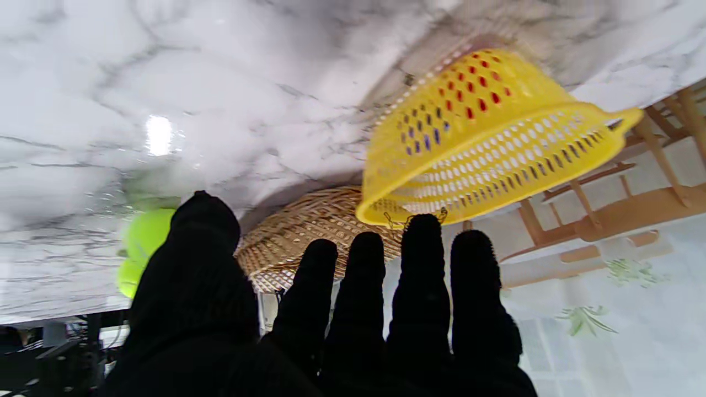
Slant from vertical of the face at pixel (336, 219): 9°
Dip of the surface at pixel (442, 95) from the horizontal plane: 68°
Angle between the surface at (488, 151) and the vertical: 26°
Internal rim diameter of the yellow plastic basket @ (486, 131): 17 cm
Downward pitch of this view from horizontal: 21°
